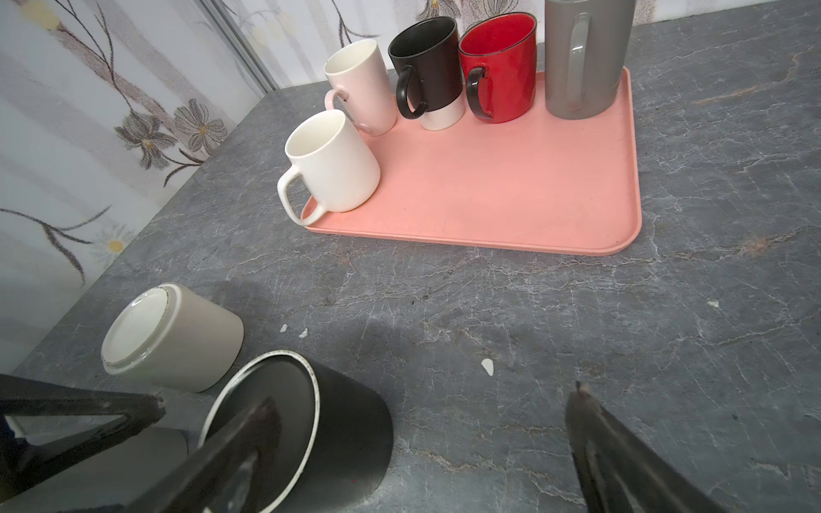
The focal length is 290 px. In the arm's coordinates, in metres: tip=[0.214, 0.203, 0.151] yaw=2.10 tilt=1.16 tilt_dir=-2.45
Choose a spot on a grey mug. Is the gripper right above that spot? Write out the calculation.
Grey mug: pixel (588, 27)
Going straight down, the gripper lands at: (491, 452)
Error right in the picture: about 0.147 m
Error up in the picture: about 0.281 m
Picture right, in the arm's axes = (cos(yaw), sin(yaw)) = (cos(2.10), sin(2.10)) = (-0.505, 0.863)
Picture up, in the arm's axes = (-sin(yaw), cos(yaw)) = (-0.863, -0.505)
Move = error right * picture right + error up * picture up = 0.147 * (-0.505, 0.863) + 0.281 * (-0.863, -0.505) = (-0.317, -0.015) m
Target = tip + move = (0.214, 0.203) + (-0.317, -0.015) = (-0.103, 0.188) m
Length of the move = sqrt((-0.317)^2 + (-0.015)^2) = 0.317 m
Lined up (within 0.02 m)? 0.317 >= 0.02, so no
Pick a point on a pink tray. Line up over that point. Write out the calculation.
Pink tray: pixel (531, 184)
Going straight down, the gripper lands at: (491, 452)
Error right in the picture: about 0.078 m
Error up in the picture: about 0.221 m
Picture right, in the arm's axes = (cos(yaw), sin(yaw)) = (cos(2.10), sin(2.10)) = (-0.505, 0.863)
Picture up, in the arm's axes = (-sin(yaw), cos(yaw)) = (-0.863, -0.505)
Move = error right * picture right + error up * picture up = 0.078 * (-0.505, 0.863) + 0.221 * (-0.863, -0.505) = (-0.230, -0.044) m
Target = tip + move = (0.214, 0.203) + (-0.230, -0.044) = (-0.016, 0.159) m
Length of the move = sqrt((-0.230)^2 + (-0.044)^2) = 0.234 m
Lined up before the move (within 0.02 m)? 0.234 >= 0.02, so no
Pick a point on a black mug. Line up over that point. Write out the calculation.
Black mug: pixel (437, 48)
Going straight down, the gripper lands at: (491, 452)
Error right in the picture: about 0.013 m (as if seen from straight overhead; perspective puts the point's pixel left of the landing spot)
Error up in the picture: about 0.348 m
Picture right, in the arm's axes = (cos(yaw), sin(yaw)) = (cos(2.10), sin(2.10)) = (-0.505, 0.863)
Picture up, in the arm's axes = (-sin(yaw), cos(yaw)) = (-0.863, -0.505)
Move = error right * picture right + error up * picture up = 0.013 * (-0.505, 0.863) + 0.348 * (-0.863, -0.505) = (-0.307, -0.165) m
Target = tip + move = (0.214, 0.203) + (-0.307, -0.165) = (-0.093, 0.038) m
Length of the move = sqrt((-0.307)^2 + (-0.165)^2) = 0.349 m
Lined up before the move (within 0.02 m)? 0.349 >= 0.02, so no
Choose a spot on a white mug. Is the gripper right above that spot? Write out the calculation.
White mug: pixel (329, 154)
Going straight down, the gripper lands at: (491, 452)
Error right in the picture: about -0.121 m
Error up in the picture: about 0.254 m
Picture right, in the arm's axes = (cos(yaw), sin(yaw)) = (cos(2.10), sin(2.10)) = (-0.505, 0.863)
Picture up, in the arm's axes = (-sin(yaw), cos(yaw)) = (-0.863, -0.505)
Move = error right * picture right + error up * picture up = -0.121 * (-0.505, 0.863) + 0.254 * (-0.863, -0.505) = (-0.158, -0.233) m
Target = tip + move = (0.214, 0.203) + (-0.158, -0.233) = (0.056, -0.030) m
Length of the move = sqrt((-0.158)^2 + (-0.233)^2) = 0.282 m
Lined up (within 0.02 m)? 0.282 >= 0.02, so no
